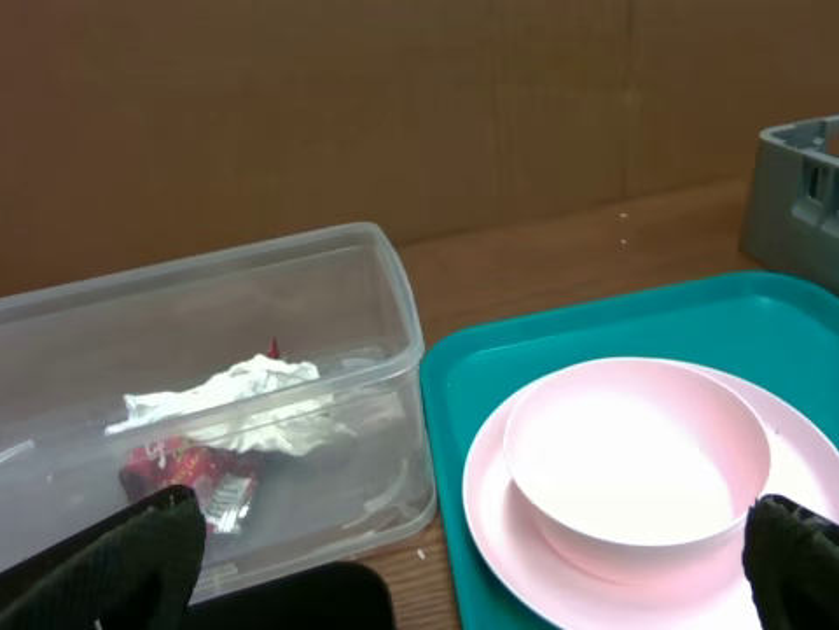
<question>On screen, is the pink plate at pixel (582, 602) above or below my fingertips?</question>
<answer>below</answer>
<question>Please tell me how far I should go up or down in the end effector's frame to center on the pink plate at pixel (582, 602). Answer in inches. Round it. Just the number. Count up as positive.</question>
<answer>-6</answer>
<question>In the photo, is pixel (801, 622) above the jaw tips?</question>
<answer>no</answer>
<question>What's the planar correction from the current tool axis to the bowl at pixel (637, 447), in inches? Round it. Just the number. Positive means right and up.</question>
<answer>+3, -5</answer>
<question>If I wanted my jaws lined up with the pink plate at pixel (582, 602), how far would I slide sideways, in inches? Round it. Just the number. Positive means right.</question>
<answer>+2</answer>
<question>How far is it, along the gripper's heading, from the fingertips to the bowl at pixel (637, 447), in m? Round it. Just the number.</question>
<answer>0.18</answer>
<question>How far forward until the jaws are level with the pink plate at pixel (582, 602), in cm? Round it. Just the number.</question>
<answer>9</answer>
